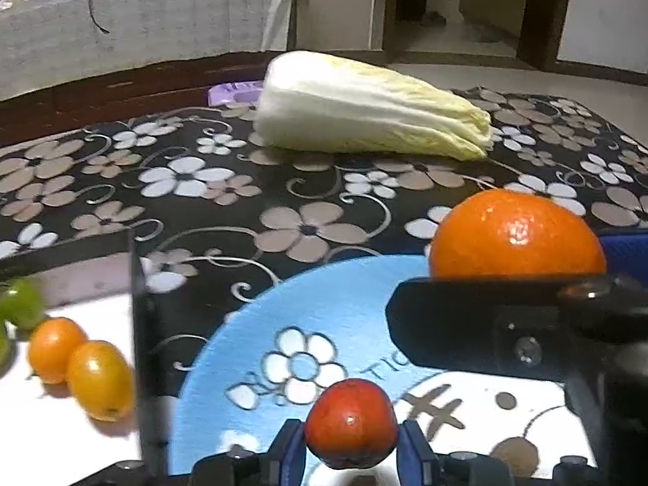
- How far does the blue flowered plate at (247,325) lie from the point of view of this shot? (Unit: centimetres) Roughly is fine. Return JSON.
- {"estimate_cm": 22}
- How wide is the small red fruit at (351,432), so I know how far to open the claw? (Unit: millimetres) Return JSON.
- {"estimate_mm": 28}
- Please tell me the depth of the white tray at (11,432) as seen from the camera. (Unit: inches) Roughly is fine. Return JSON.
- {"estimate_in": 8}
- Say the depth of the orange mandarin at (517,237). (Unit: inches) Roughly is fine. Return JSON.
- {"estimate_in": 4}
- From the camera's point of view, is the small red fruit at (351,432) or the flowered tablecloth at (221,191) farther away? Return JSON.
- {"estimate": "flowered tablecloth"}
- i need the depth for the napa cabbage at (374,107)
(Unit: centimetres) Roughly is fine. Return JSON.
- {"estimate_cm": 37}
